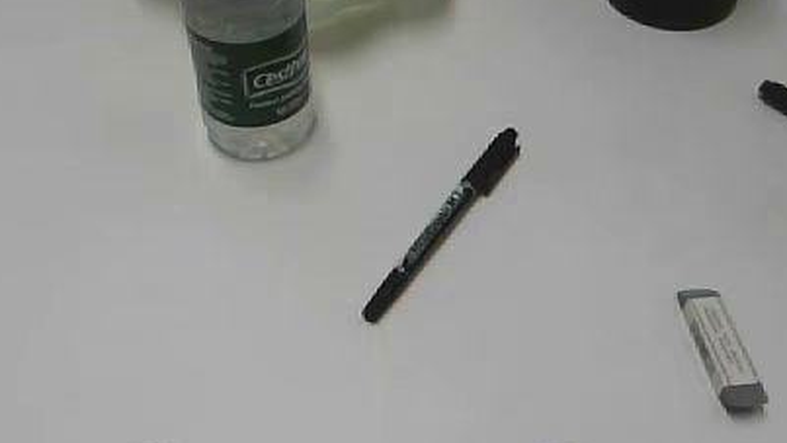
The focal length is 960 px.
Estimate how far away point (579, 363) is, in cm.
41.9
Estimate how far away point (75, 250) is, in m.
0.470
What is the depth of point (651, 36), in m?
0.564
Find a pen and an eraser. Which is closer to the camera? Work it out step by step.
Pen: at (500, 153), depth ≈ 49.3 cm
Eraser: at (731, 371), depth ≈ 40.4 cm
Depths: 40.4 < 49.3
Answer: eraser
